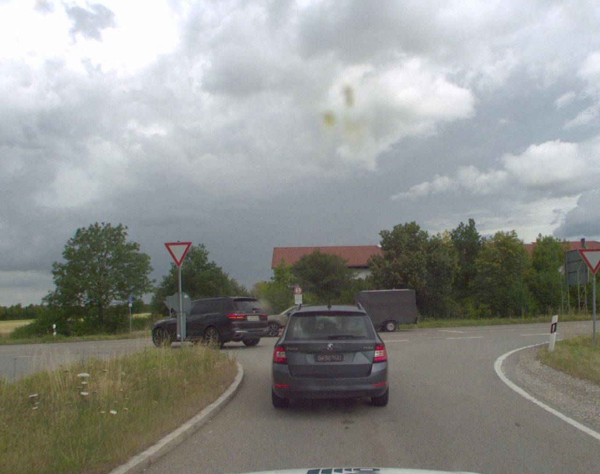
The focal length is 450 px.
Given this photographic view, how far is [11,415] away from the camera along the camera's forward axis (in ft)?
18.9

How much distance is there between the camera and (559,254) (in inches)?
1633

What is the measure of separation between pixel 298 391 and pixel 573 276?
3184 centimetres

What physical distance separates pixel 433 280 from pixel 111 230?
25.4 m

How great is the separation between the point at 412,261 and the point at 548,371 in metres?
27.5

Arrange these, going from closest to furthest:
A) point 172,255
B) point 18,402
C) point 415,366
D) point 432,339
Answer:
point 18,402, point 415,366, point 172,255, point 432,339

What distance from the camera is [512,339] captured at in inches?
573

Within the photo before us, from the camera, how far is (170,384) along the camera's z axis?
7.02 meters

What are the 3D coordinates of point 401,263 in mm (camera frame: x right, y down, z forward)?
(7997, 2028, 34796)

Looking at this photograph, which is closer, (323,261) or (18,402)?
(18,402)

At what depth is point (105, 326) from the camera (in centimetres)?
3580

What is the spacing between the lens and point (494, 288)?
36.3 meters

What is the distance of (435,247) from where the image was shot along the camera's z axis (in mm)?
36013

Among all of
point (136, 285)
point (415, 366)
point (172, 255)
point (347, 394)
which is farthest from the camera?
point (136, 285)

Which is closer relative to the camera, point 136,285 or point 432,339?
point 432,339

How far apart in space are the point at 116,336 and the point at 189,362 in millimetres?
22055

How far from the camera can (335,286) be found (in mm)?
42919

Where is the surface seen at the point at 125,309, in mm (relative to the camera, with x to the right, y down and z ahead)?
(-12926, 5508, 34693)

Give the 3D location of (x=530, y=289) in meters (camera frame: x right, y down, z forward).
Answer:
(19.75, 4.37, 36.95)

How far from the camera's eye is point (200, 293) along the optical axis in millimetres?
50860

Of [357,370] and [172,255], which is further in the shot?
[172,255]

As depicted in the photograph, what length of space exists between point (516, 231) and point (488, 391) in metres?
34.0

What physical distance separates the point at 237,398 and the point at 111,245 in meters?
31.5
